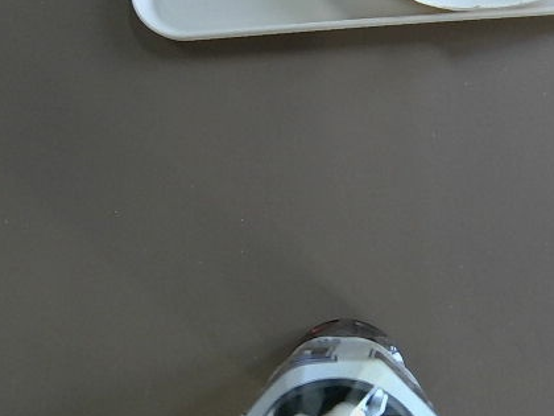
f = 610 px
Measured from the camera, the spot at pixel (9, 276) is 375 mm away.
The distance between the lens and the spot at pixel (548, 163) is 341 mm.
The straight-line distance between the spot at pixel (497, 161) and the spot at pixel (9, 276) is 297 mm.
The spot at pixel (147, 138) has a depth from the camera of 374 mm.
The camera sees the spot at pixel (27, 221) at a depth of 378 mm.
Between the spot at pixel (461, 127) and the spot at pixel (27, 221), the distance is 267 mm.
